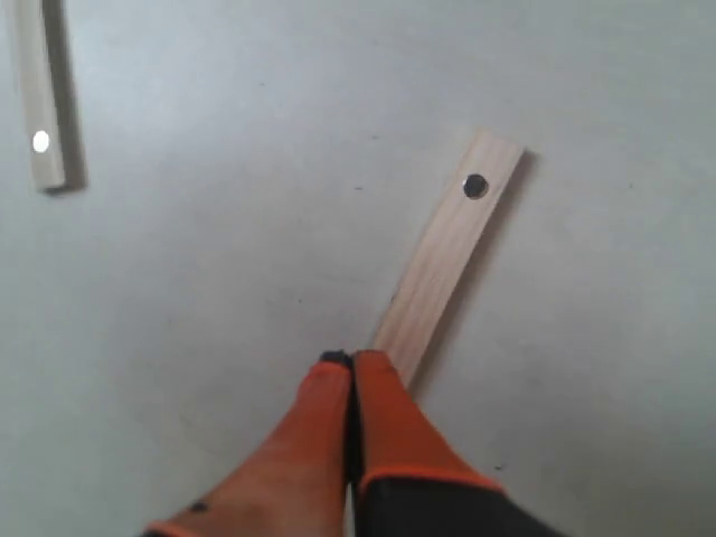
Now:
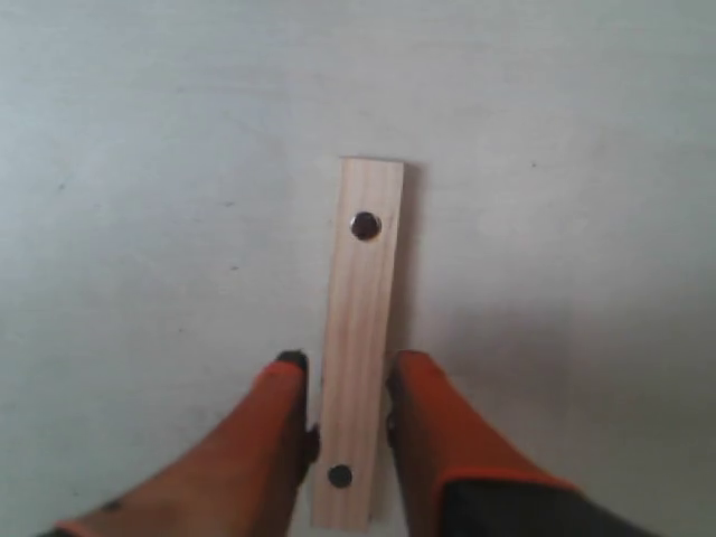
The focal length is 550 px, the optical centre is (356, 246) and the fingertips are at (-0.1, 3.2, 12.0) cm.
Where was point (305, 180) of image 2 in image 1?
[440, 138]
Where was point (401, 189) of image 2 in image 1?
[514, 167]
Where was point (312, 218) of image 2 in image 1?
[434, 169]
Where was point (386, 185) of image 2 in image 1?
[504, 159]
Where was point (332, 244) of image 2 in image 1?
[443, 194]
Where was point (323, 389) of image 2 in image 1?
[392, 306]
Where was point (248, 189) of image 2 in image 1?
[393, 131]
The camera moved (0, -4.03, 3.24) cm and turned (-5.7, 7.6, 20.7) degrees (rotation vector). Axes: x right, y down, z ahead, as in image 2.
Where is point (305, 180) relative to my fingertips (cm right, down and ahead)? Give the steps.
Same point in image 1: (440, 138)
Lens distortion: small
Corrected for the turn = (440, 138) rotated by (5.7, -7.6, -20.7) degrees = (315, 72)
Shift in y = 72 - 180 = -108 px
Pixels from centre = 72 - 246 = -174 px
Depth = (focal length · move down - pixels from centre · move ahead) / shift = (550 · (-4.03) - (-174) · 3.24) / (-108) = (-2216.5 - (-563.76)) / (-108) = -1652.74 / (-108) = 15.3 cm
Right of the camera = (x - centre x) · depth / focal length = (305 - 356) · 15.3 / 550 = -1.4 cm
Down from the camera = (y - centre y) · depth / focal length = (180 - 246) · 15.3 / 550 = -1.8 cm
Offset = (right, down, depth) - fingertips = (-1.4, -1.8, 15.3) - (-0.1, 3.2, 12.0) = (-1.3, -5.0, 3.3) cm
Between the fingers? no
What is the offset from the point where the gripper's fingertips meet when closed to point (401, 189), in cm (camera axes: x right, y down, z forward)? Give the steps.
Same point in image 1: (514, 167)
Lens distortion: small
Corrected for the turn = (514, 167) rotated by (5.7, -7.6, -20.7) degrees = (394, 76)
Shift in y = 76 - 189 = -113 px
Pixels from centre = 76 - 246 = -170 px
Depth = (focal length · move down - pixels from centre · move ahead) / shift = (550 · (-4.03) - (-170) · 3.24) / (-113) = (-2216.5 - (-550.8)) / (-113) = -1665.7 / (-113) = 14.7 cm
Right of the camera = (x - centre x) · depth / focal length = (401 - 356) · 14.7 / 550 = 1.2 cm
Down from the camera = (y - centre y) · depth / focal length = (189 - 246) · 14.7 / 550 = -1.5 cm
Offset = (right, down, depth) - fingertips = (1.2, -1.5, 14.7) - (-0.1, 3.2, 12.0) = (1.3, -4.7, 2.7) cm
Between the fingers? no
